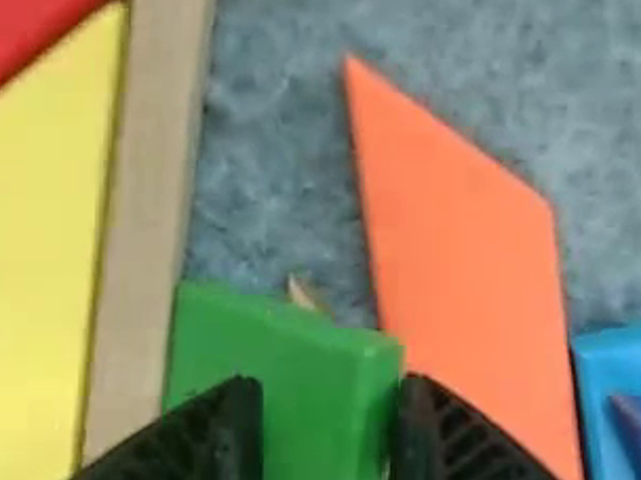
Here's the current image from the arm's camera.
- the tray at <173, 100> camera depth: 5in.
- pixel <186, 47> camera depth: 5in.
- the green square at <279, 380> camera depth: 5in.
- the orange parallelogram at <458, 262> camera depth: 5in.
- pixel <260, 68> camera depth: 5in.
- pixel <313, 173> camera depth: 6in.
